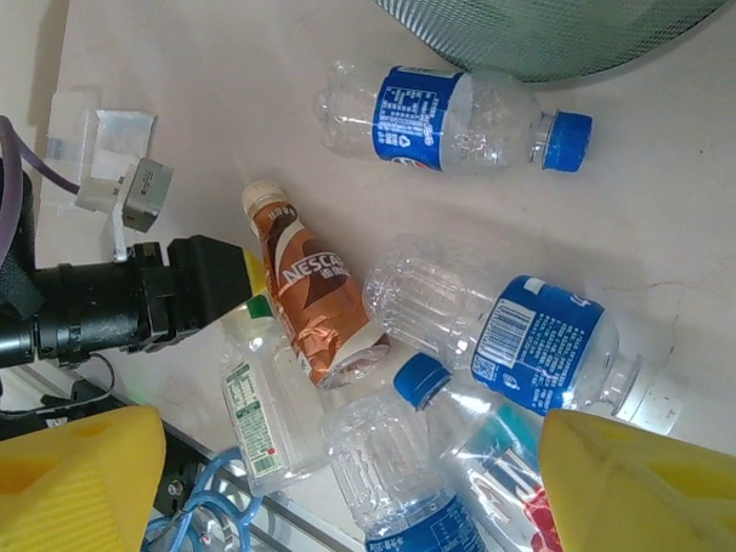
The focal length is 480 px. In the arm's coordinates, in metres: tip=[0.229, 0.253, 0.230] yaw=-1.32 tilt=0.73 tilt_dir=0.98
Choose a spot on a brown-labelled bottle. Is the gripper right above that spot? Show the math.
Brown-labelled bottle: at (317, 309)
Going straight down, the gripper lands at: (518, 348)
Gap right in the image ≈ -0.120 m
Gap up in the image ≈ 0.014 m
Image right, in the arm's axes = (cos(yaw), sin(yaw)) = (cos(-1.32), sin(-1.32)) = (0.248, -0.969)
Image up, in the arm's axes = (-sin(yaw), cos(yaw)) = (0.969, 0.248)
Move = gap right × image right + gap up × image up = -0.120 × (0.248, -0.969) + 0.014 × (0.969, 0.248) = (-0.016, 0.120) m
New position = tip + move = (0.229, 0.253) + (-0.016, 0.120) = (0.213, 0.373) m
Length of the move = √((-0.016)² + 0.120²) = 0.121 m
Lined up (within 0.02 m)? 0.121 ≥ 0.02, so no
